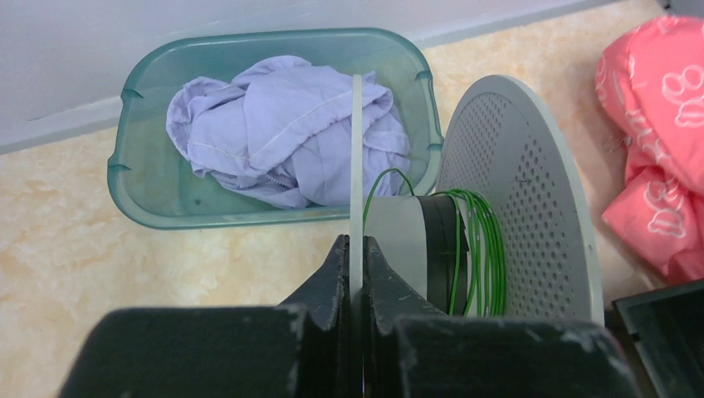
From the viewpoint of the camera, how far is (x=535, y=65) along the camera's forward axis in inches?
21.17

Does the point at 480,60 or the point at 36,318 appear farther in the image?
the point at 480,60

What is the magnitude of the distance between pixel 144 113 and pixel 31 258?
0.225m

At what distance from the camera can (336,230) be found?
0.444 meters

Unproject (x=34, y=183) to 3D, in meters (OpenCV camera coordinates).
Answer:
(-0.427, -0.020, 0.468)

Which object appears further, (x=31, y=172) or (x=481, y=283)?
(x=31, y=172)

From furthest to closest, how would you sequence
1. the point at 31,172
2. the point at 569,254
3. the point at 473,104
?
the point at 31,172 → the point at 473,104 → the point at 569,254

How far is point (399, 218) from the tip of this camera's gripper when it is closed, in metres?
0.027

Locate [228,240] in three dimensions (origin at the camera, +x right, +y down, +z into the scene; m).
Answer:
(-0.159, 0.051, 0.440)

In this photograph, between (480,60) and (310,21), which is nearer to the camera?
(310,21)

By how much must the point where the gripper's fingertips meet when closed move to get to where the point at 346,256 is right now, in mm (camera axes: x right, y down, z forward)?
(-4, 0, -32)

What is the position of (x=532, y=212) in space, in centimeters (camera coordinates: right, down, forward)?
(6.0, 0.5, 12.2)

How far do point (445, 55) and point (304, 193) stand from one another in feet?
1.040

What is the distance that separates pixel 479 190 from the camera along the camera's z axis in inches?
6.69

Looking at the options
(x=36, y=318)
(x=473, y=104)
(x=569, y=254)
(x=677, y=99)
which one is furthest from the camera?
(x=36, y=318)

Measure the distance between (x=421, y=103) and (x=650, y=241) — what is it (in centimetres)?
30.5

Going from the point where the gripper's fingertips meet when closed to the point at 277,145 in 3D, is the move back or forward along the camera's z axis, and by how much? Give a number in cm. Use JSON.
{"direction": "forward", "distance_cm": 24.6}

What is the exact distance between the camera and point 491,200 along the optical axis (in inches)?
6.20

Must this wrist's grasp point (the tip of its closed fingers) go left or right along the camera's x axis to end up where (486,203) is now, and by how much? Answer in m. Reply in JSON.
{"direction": "right", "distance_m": 0.057}

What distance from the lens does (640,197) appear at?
0.409 metres

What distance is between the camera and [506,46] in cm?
55.1

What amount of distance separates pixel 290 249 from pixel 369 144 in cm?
15.9

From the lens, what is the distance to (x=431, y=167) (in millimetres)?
383

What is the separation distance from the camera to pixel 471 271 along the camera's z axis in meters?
0.152

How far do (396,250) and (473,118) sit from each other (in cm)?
7.8

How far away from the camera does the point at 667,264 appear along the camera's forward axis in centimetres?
39.9

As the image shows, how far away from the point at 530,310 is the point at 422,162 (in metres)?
0.299
